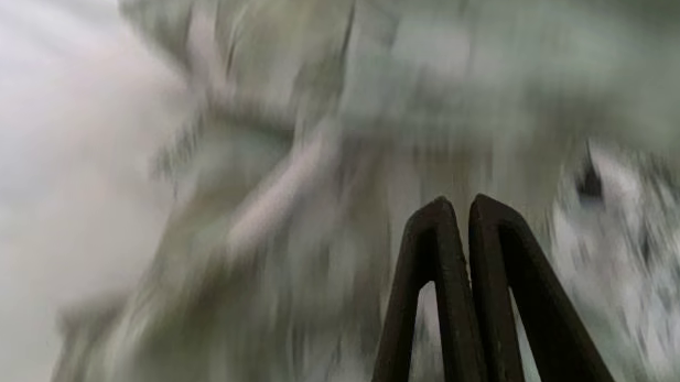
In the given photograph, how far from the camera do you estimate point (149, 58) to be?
37.9cm

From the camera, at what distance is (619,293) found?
0.34 metres

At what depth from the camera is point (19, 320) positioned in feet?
1.07

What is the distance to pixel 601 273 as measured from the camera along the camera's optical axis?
1.142ft

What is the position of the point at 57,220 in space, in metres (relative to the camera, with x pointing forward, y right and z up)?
(0.343, -0.130, -0.015)

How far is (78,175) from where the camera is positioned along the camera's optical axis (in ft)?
1.15

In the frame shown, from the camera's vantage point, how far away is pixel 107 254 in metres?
0.34

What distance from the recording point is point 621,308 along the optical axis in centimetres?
33.9

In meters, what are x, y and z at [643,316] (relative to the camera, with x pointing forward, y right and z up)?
(0.344, 0.152, -0.063)

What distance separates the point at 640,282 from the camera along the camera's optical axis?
348 millimetres

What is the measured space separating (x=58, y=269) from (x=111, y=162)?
0.06 meters

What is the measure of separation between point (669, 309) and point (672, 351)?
2.2 centimetres

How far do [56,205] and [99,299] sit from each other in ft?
0.17

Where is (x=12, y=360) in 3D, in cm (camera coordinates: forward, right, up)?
(31.9, -14.3, -7.5)

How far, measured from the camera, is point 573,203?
36.7 centimetres
